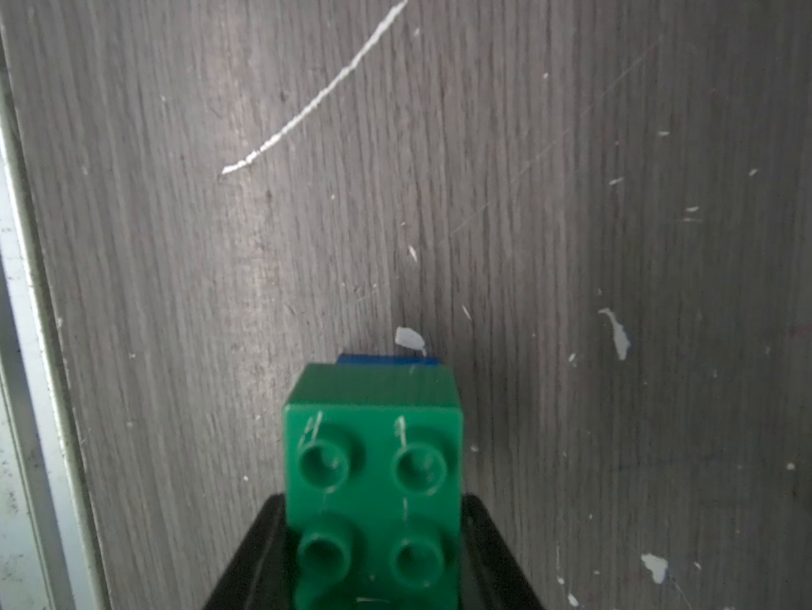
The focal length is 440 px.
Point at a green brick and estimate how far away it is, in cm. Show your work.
Pixel: (372, 421)
Opposite edges: (287, 510), (460, 510)
Size in pixels = 460 - 287 = 173 px
True size ≈ 3.1 cm
Distance = focal length * true size / size in pixels = 440 * 3.1 / 173 = 7.9 cm
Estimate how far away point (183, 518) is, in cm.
15.3
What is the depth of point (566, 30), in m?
0.116
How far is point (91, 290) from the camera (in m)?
0.142
